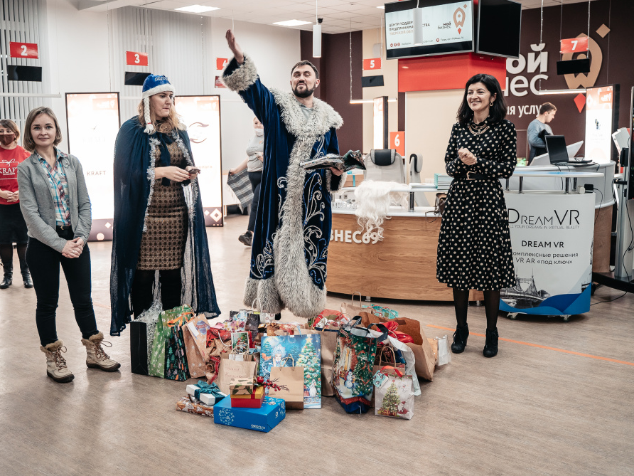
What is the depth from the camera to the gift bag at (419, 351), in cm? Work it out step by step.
Edges: (404, 317), (431, 380)
Physical size across the view ≈ 37.3 cm
Size in the image = √((431 - 404)² + (380 - 317)²) = 69 px
Focal length ≈ 630 px
Depth = focal length × physical size / size in the image = 630 × 37.3 / 69 = 340.6 cm
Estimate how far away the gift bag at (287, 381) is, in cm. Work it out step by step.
Edges: (288, 366), (288, 409)
Physical size across the view ≈ 21.1 cm
Size in the image = 409 - 366 = 43 px
Depth = focal length × physical size / size in the image = 630 × 21.1 / 43 = 309.1 cm
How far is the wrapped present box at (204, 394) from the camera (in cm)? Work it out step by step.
Edges: (186, 387), (227, 395)
Physical size across the view ≈ 20.5 cm
Size in the image = √((227 - 186)² + (395 - 387)²) = 42 px
Depth = focal length × physical size / size in the image = 630 × 20.5 / 42 = 307.5 cm
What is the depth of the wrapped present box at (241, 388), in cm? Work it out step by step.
Edges: (229, 386), (253, 386)
Physical size across the view ≈ 11.3 cm
Size in the image = 253 - 229 = 24 px
Depth = focal length × physical size / size in the image = 630 × 11.3 / 24 = 296.6 cm
